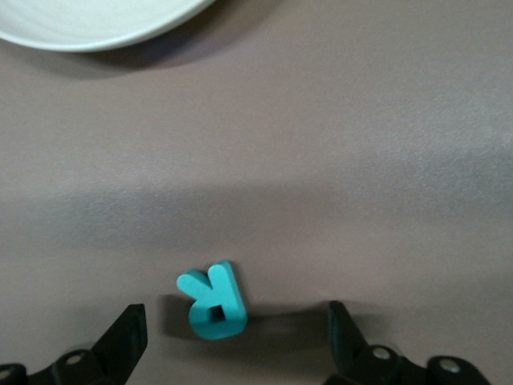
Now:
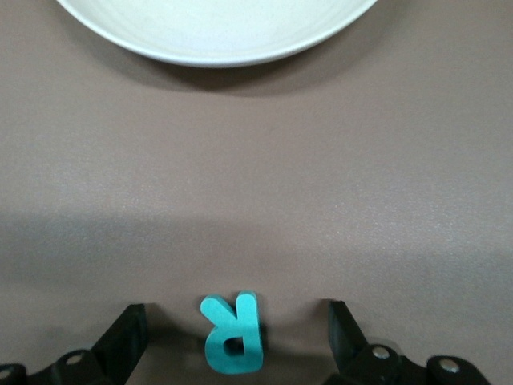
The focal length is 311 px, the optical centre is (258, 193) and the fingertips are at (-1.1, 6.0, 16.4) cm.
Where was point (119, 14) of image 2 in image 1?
[31, 9]
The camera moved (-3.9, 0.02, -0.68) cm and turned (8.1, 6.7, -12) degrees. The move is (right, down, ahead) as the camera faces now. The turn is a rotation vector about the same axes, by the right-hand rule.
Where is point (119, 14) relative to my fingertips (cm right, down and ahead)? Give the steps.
Match in image 1: (31, 9)
Lens distortion: small
Corrected for the turn = (31, 9) rotated by (-8.1, -6.7, 12) degrees = (33, 6)
Disparity in x = 33 - 119 = -86 px
Pixels from centre = 33 - 258 = -225 px
Depth = (focal length * move right - pixels from centre * move ahead) / disparity = (311 * (-3.9) - (-225) * (-0.68)) / (-86) = (-1212.9 - 153) / (-86) = -1365.9 / (-86) = 15.9 cm
Right of the camera ≈ -7.2 cm
Down from the camera ≈ -9.3 cm
From the fingertips = (right, down, depth) - fingertips = (-7.2, -9.3, 15.9) - (-1.1, 6.0, 16.4) = (-6.1, -15.3, -0.5) cm
Would closing now pinch that exact spot? no
